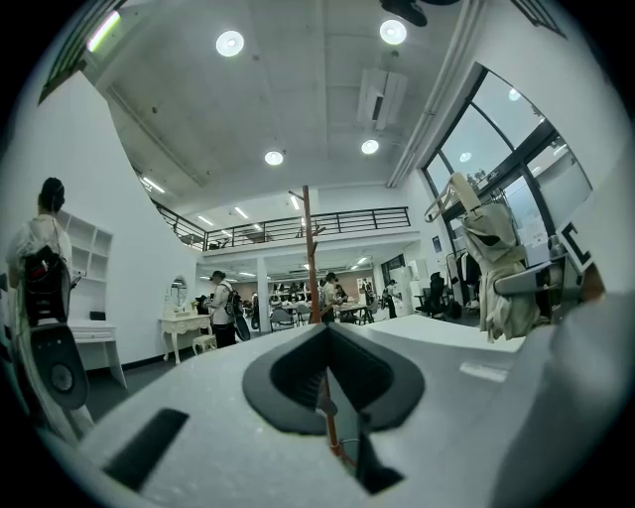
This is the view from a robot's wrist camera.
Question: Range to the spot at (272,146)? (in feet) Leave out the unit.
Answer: 14

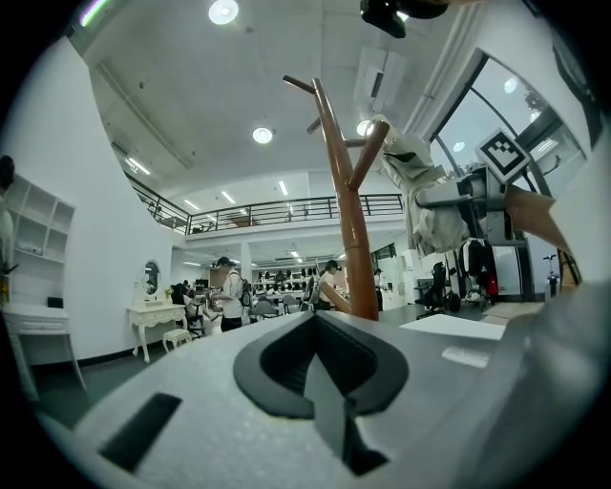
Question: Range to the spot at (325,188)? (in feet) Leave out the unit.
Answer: 16

